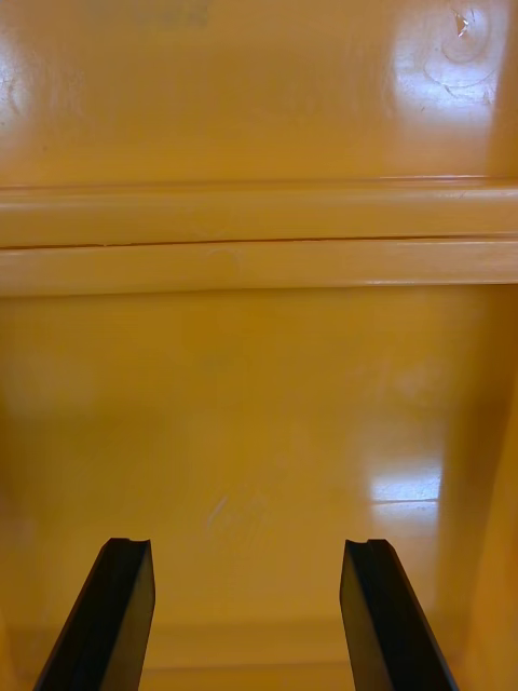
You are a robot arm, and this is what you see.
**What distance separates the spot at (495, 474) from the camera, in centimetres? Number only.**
24.6

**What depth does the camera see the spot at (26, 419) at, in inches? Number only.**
8.7

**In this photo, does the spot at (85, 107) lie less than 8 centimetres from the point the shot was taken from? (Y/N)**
N

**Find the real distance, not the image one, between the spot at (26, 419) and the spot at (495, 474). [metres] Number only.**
0.264

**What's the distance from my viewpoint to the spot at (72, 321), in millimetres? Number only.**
206

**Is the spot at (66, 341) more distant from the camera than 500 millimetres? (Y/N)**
N

